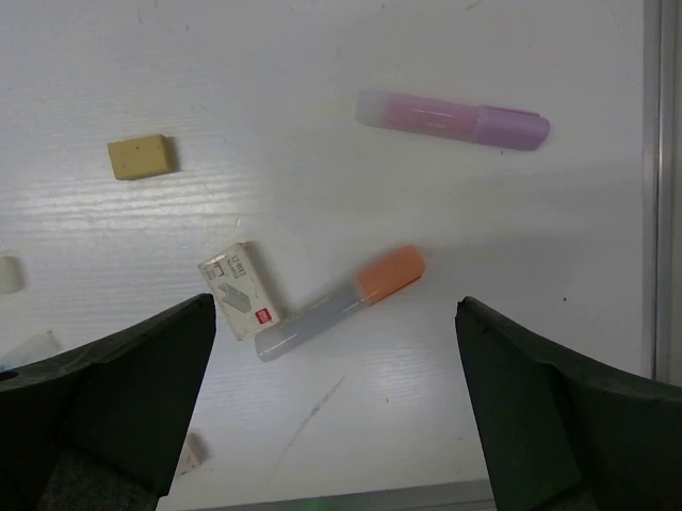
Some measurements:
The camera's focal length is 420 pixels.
Relative to the camera, the white eraser at pixel <242, 291> sits at a depth of 26 cm.
The vector from the spot at <634, 318> to the white eraser at pixel <242, 291> has a length of 27 cm.
In the real scene, the spot at <325, 86> and the spot at <602, 136> are separated by 18 cm, point to point.
Judging by eye, the spot at <457, 346> is 28 cm from the camera.
The spot at <602, 136> has a depth from the camera of 27 cm.
The camera is separated from the spot at <425, 365> by 28 cm.
Along the camera's viewing axis, the spot at <313, 385> is 28 cm out.
The straight-line distance between the spot at <457, 346> and the spot at <377, 25> is 21 cm.
